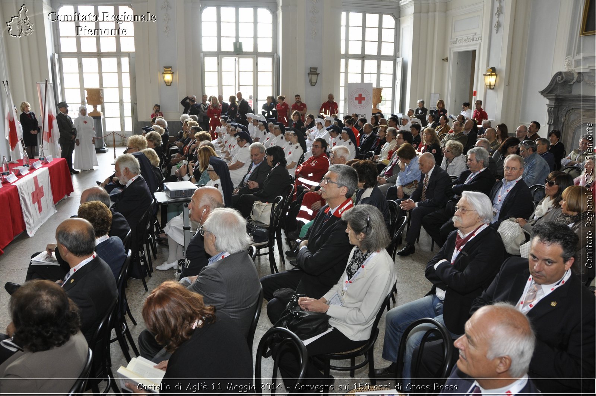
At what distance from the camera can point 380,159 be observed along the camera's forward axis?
8.48m

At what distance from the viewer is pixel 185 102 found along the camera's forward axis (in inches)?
594

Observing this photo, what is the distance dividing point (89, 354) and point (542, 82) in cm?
1187

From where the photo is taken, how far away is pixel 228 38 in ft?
53.9

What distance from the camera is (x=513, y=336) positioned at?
168 centimetres

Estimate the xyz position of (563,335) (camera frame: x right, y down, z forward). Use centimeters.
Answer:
(130, 67, 223)

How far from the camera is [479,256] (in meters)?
2.86

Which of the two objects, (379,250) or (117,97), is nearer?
(379,250)

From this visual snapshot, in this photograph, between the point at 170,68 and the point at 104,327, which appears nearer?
the point at 104,327

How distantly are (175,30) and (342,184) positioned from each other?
1340cm

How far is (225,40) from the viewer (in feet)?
53.8

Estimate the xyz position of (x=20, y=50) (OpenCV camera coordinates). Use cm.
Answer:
(-830, -443, 1363)

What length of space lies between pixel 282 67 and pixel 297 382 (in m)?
15.2

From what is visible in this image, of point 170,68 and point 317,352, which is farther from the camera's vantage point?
point 170,68

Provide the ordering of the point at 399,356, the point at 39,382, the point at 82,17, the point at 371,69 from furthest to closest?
the point at 371,69 → the point at 82,17 → the point at 399,356 → the point at 39,382

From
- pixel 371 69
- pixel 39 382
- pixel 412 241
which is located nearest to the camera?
pixel 39 382

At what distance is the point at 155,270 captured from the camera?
5.04 meters

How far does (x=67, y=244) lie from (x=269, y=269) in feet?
8.78

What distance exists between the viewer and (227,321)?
2006 millimetres

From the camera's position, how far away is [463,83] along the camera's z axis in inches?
611

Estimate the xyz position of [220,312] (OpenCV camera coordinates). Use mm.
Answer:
(-349, 517, 2059)

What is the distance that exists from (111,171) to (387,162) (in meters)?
6.65

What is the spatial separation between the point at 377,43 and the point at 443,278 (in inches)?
640
